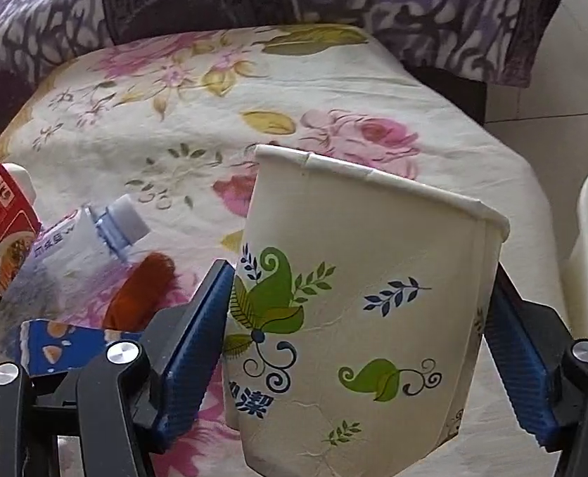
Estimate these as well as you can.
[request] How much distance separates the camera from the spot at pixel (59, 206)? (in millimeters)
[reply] ~356 mm
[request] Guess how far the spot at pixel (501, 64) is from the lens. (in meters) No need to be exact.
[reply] ~0.42 m
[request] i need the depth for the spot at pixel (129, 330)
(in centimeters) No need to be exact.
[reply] ~26 cm
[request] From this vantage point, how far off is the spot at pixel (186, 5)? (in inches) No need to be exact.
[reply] ~18 in
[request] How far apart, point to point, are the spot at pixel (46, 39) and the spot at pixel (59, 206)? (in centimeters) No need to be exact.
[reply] ~35 cm
